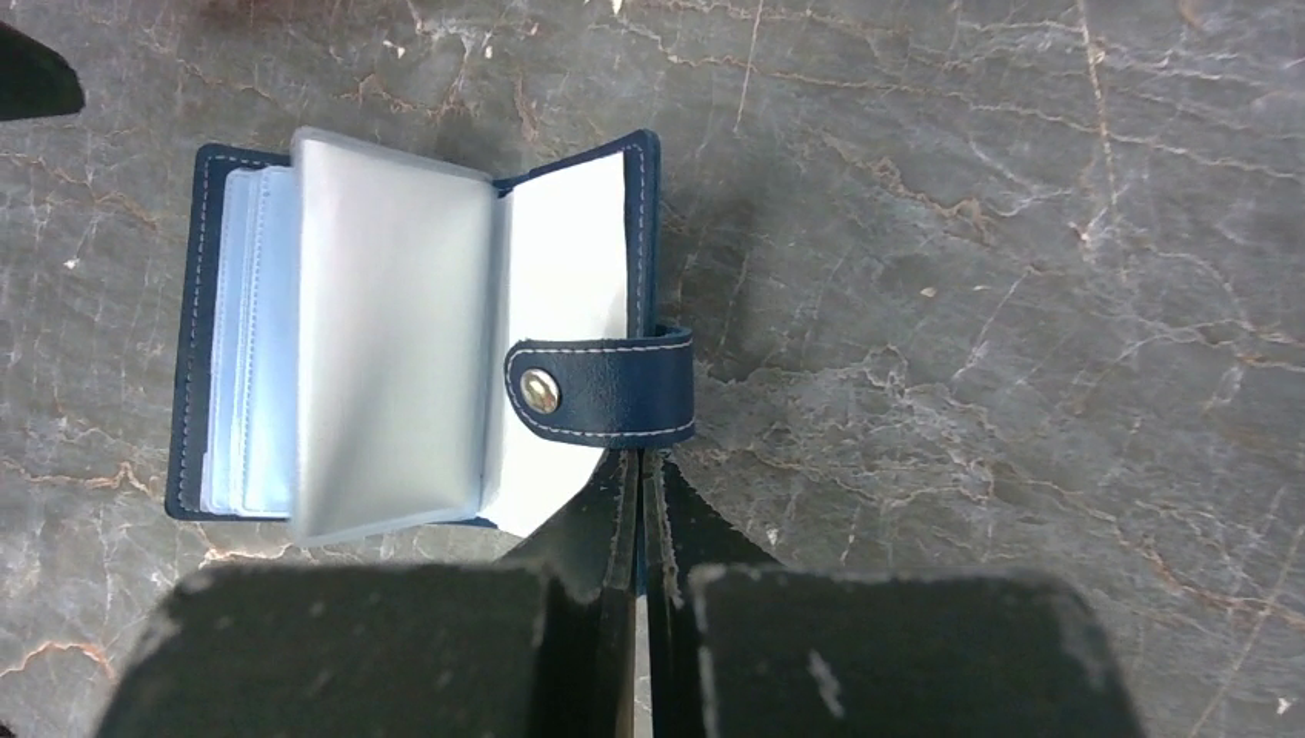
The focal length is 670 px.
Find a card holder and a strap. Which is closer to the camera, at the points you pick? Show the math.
Card holder: pixel (428, 354), depth: about 16.3 cm
Strap: pixel (605, 392), depth: about 12.7 cm
Comparison: 12.7 < 16.3
Closer: strap
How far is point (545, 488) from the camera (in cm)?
16.0
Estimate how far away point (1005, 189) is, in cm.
16.5
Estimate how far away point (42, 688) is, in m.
0.24
